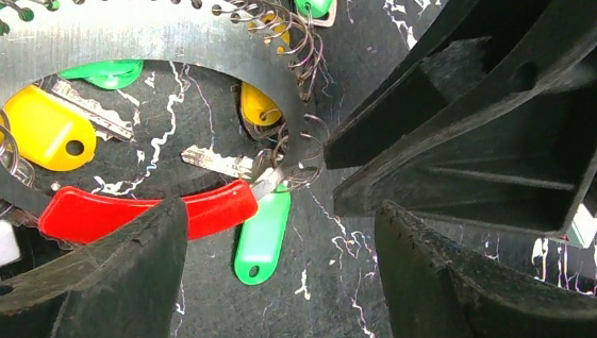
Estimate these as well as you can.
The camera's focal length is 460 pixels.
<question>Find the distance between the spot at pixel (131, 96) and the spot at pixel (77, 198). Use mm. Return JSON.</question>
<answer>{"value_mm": 44}</answer>
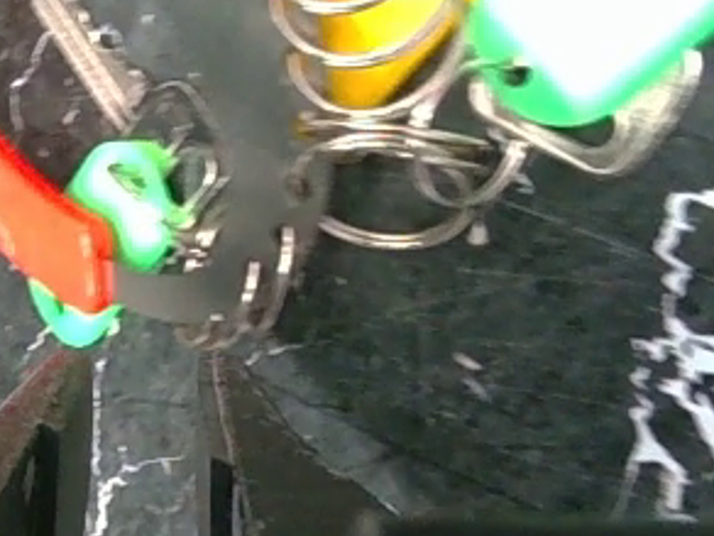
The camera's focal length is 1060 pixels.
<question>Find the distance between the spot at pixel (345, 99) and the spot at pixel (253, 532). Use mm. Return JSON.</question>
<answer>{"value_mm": 71}</answer>
